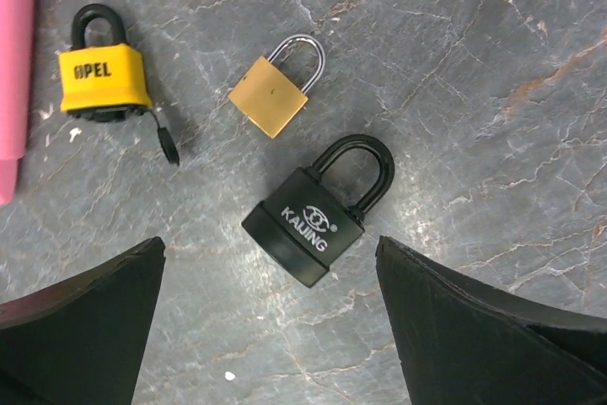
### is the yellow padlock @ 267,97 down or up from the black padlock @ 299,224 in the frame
Up

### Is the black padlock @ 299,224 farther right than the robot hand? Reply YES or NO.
YES

